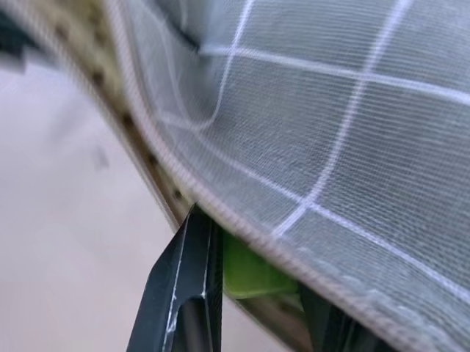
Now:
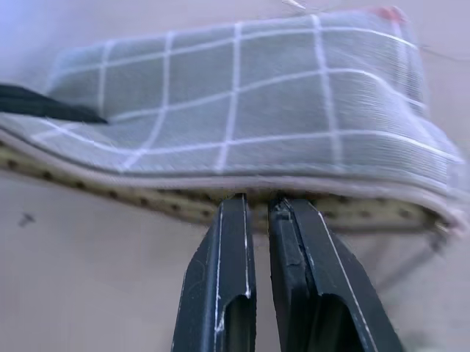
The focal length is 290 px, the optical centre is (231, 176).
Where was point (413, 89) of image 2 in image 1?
out of view
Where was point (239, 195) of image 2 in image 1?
on the gripper
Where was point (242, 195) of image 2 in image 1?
on the gripper
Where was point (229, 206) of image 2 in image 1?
on the gripper
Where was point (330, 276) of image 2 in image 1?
on the gripper
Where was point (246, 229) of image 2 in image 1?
on the gripper
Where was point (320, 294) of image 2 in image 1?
on the gripper
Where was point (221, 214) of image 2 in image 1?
on the gripper
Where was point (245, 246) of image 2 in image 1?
on the gripper
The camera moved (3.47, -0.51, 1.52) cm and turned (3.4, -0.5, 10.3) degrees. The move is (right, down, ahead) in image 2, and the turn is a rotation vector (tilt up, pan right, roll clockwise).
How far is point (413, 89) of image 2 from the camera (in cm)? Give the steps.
Match in image 1: out of view, so can't triangulate
Depth by eye: about 11.5 cm
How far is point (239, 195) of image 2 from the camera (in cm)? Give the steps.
Match in image 1: it moves with the camera, so can't triangulate
Depth by eye: about 8.1 cm
